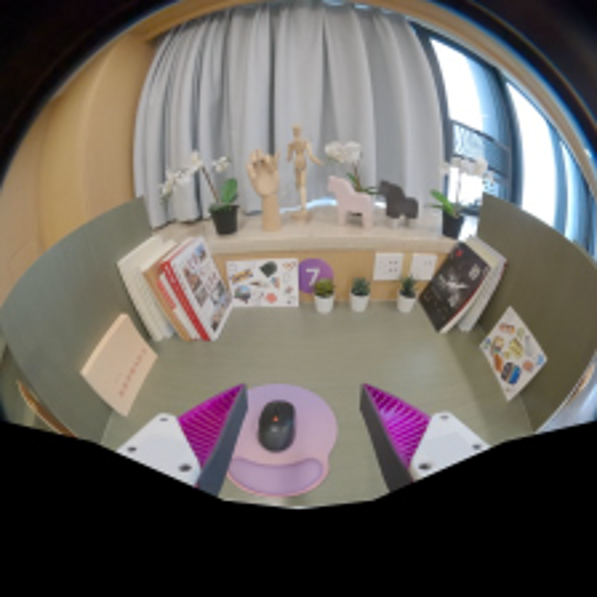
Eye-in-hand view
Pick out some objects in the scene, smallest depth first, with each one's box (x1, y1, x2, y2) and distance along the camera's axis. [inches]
purple mouse pad: [229, 384, 338, 496]; 12.2 in
black computer mouse: [259, 400, 296, 453]; 14.1 in
book: [80, 314, 157, 416]; 16.5 in
book: [458, 237, 506, 330]; 17.4 in
book: [117, 237, 168, 341]; 18.6 in
book: [141, 240, 192, 341]; 19.3 in
book: [418, 243, 490, 333]; 22.1 in
wooden hand model: [245, 149, 283, 232]; 22.5 in
book: [168, 237, 232, 341]; 22.9 in
white potted orchid: [432, 157, 493, 240]; 23.0 in
white potted orchid: [325, 141, 378, 195]; 24.5 in
black horse figurine: [378, 181, 418, 219]; 25.0 in
small potted plant: [397, 275, 416, 312]; 25.0 in
wooden mannequin figure: [288, 125, 322, 221]; 25.1 in
pink horse figurine: [328, 176, 373, 229]; 25.1 in
small potted plant: [314, 277, 333, 314]; 26.1 in
small potted plant: [349, 277, 370, 312]; 26.2 in
sticker sheet: [227, 259, 298, 306]; 27.1 in

